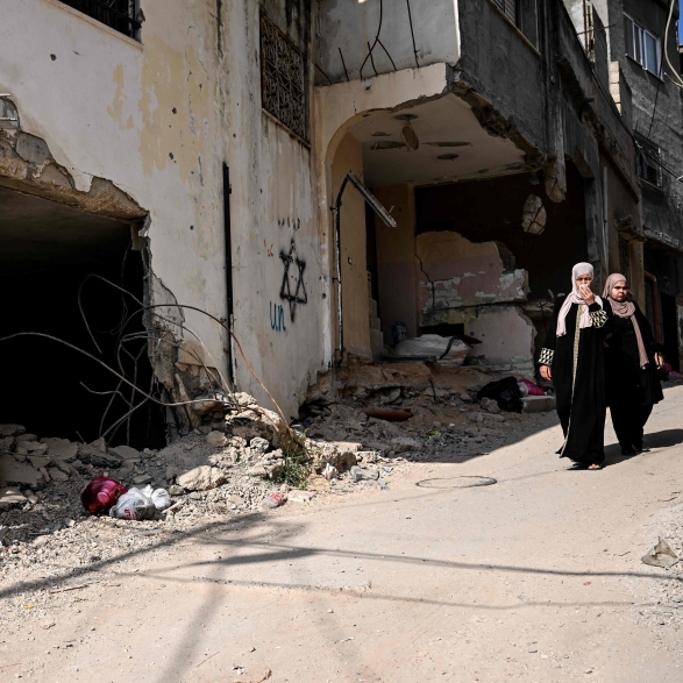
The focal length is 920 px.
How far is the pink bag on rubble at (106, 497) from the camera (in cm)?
628.1
